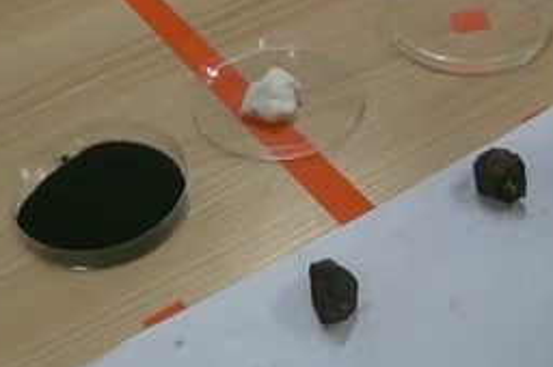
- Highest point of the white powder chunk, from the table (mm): 16
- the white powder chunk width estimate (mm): 27
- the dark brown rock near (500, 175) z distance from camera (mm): 386
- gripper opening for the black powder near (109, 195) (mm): 80
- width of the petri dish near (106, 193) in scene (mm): 87
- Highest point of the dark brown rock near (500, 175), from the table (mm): 21
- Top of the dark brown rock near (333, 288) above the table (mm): 18
